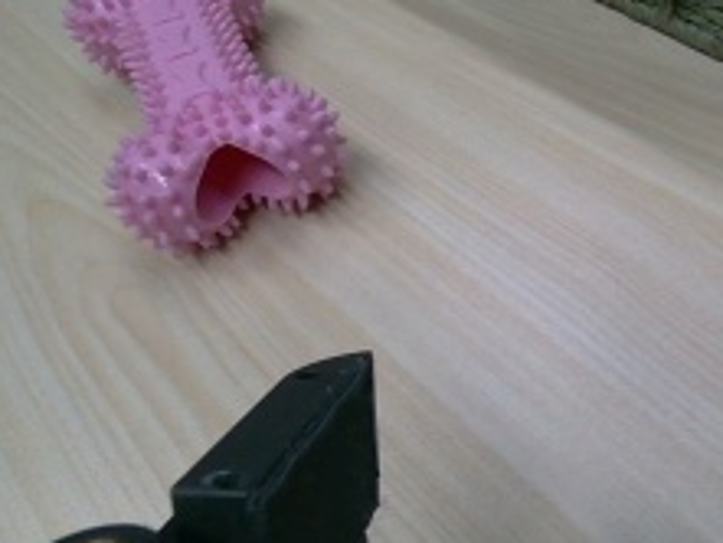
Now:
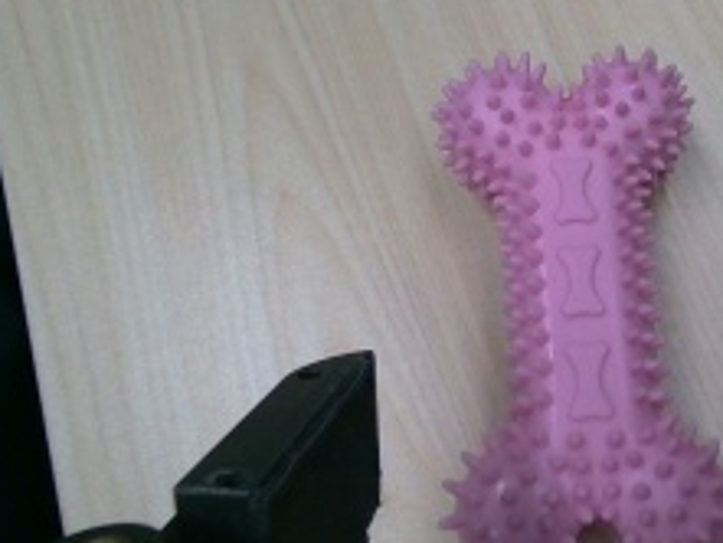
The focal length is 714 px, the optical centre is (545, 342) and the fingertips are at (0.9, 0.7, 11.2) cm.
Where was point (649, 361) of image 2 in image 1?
[240, 65]
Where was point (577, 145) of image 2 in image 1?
out of view
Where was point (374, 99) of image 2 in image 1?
[39, 71]
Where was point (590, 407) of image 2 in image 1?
[196, 89]
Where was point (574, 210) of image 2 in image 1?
[166, 16]
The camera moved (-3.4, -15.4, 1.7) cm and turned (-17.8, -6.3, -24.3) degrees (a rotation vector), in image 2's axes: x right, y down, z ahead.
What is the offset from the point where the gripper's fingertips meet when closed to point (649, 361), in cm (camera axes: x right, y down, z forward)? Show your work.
Same point in image 1: (240, 65)
Lens distortion: small
Corrected for the turn = (240, 65) rotated by (17.8, 6.3, 24.3) degrees = (487, -328)
Disparity in y = -328 - 361 = -689 px
Pixels from centre = -328 - 342 = -670 px
Depth = (focal length * move down - pixels from centre * move ahead) / disparity = (714 * (-15.4) - (-670) * 1.7) / (-689) = (-10995.6 - (-1139)) / (-689) = -9856.6 / (-689) = 14.3 cm
Right of the camera = (x - centre x) * depth / focal length = (649 - 545) * 14.3 / 714 = 2.1 cm
Down from the camera = (y - centre y) * depth / focal length = (361 - 342) * 14.3 / 714 = 0.4 cm
From the fingertips = (right, down, depth) - fingertips = (2.1, 0.4, 14.3) - (0.9, 0.7, 11.2) = (1.2, -0.3, 3.1) cm
Between the fingers? no
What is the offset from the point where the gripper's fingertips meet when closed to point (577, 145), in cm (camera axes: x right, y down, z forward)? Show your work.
Same point in image 1: out of view, so can't triangulate
Depth ~ 15.4 cm
Right of the camera = (x - centre x) * depth / focal length = (577 - 545) * 15.4 / 714 = 0.7 cm
Down from the camera = (y - centre y) * depth / focal length = (145 - 342) * 15.4 / 714 = -4.2 cm
From the fingertips = (right, down, depth) - fingertips = (0.7, -4.2, 15.4) - (0.9, 0.7, 11.2) = (-0.2, -4.9, 4.2) cm
Between the fingers? no
